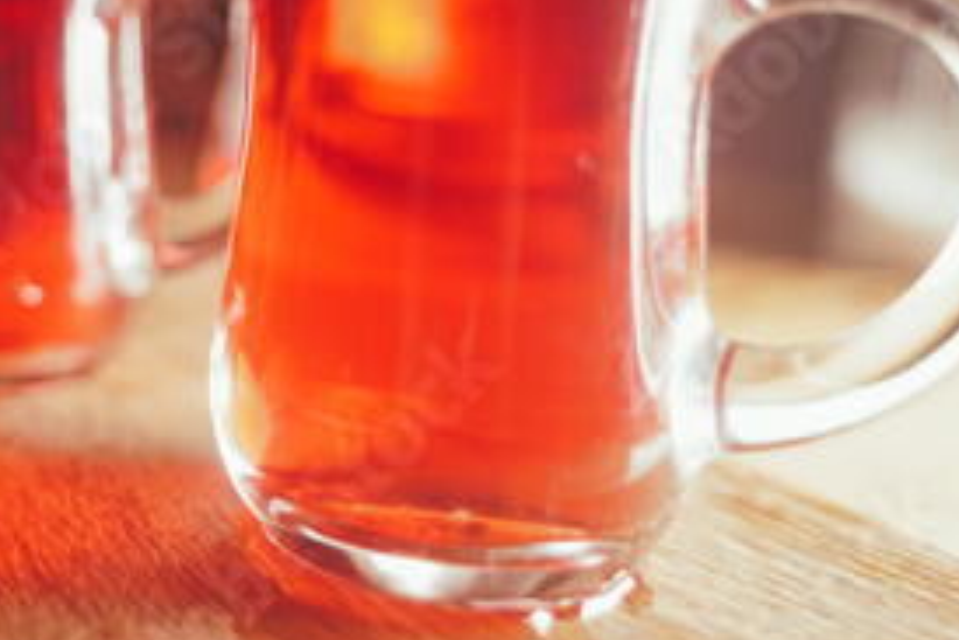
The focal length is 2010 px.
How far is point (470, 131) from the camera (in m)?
0.255
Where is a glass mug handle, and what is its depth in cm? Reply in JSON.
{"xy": [131, 68], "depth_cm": 35.0}
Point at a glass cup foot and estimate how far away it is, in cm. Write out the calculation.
Pixel: (442, 575)
Endpoints: (253, 554), (631, 589)
Apparent span = sqrt((631 - 253)^2 + (589 - 554)^2) = 380 px
Real span ≈ 4.8 cm
Depth = focal length * real span / apparent span = 2010 * 4.8 / 380 = 25.4 cm
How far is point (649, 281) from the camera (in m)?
0.260
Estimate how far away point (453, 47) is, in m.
0.254
